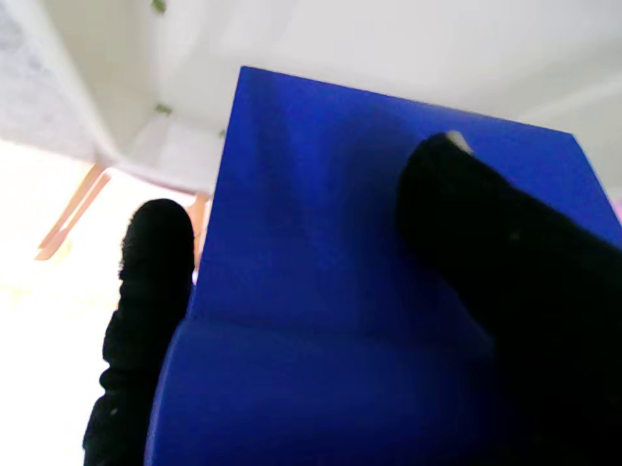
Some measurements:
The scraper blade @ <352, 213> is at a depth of 8.9 cm.
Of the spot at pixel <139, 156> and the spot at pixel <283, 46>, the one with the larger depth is the spot at pixel <139, 156>.
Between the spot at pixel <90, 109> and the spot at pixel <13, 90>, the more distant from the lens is the spot at pixel <13, 90>.
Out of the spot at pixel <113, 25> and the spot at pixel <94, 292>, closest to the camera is the spot at pixel <113, 25>.
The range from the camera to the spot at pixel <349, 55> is 15.6 cm.
